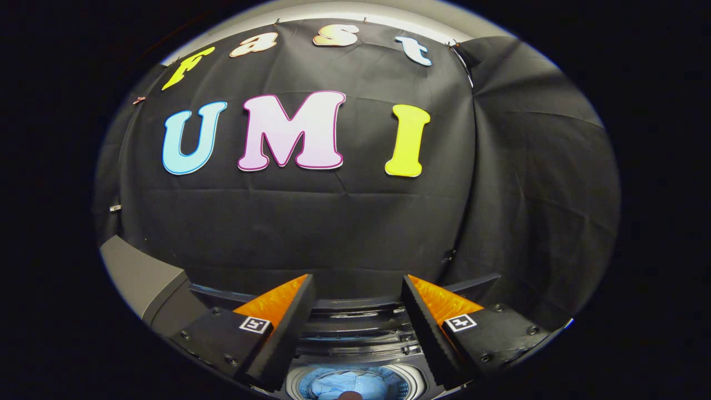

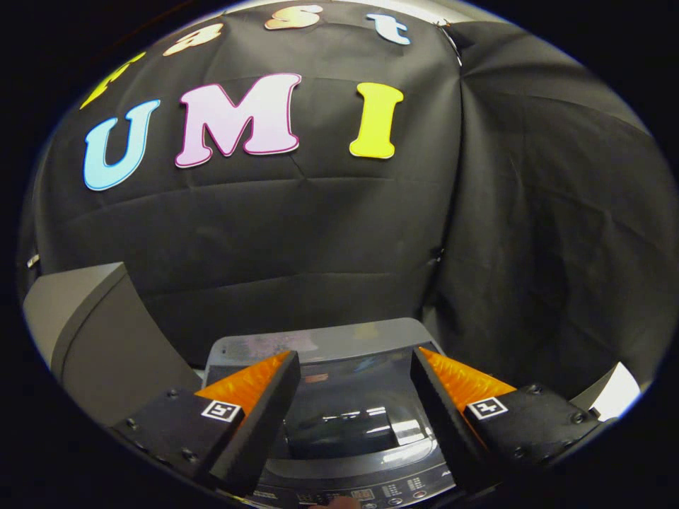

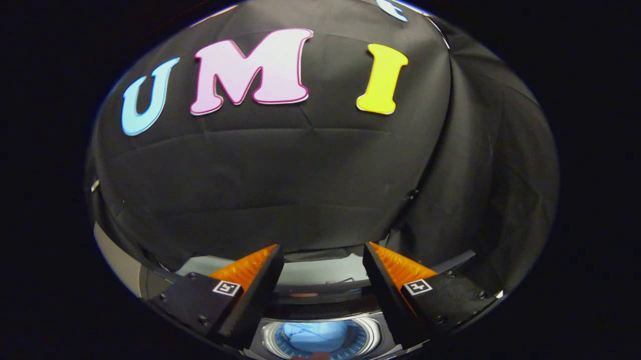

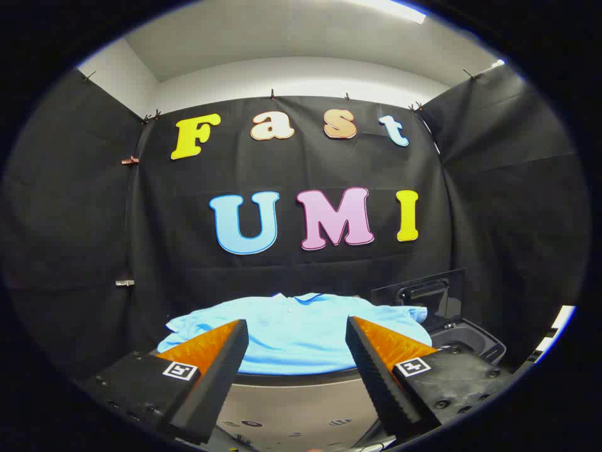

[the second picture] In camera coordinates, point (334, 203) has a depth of 25.1 inches.
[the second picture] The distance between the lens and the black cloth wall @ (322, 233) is 26.3 inches.
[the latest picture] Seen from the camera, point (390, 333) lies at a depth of 4.1 inches.
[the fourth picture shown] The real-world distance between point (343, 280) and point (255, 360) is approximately 30.5 inches.
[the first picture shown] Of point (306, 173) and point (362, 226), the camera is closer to point (306, 173).
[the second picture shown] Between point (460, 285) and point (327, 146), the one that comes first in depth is point (327, 146).
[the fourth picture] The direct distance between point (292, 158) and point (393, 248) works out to 28.4 inches.
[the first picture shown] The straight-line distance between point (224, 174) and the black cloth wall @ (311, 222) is 14.4 inches.
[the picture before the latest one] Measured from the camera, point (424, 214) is 24.1 inches away.
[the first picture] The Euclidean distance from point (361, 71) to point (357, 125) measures 10.7 inches.
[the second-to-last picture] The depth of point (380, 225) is 28.3 inches.
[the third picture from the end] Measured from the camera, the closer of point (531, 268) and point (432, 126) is point (531, 268).
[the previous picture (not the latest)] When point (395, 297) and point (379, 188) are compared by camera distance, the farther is point (379, 188).
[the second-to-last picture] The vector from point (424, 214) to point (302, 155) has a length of 22.7 inches.
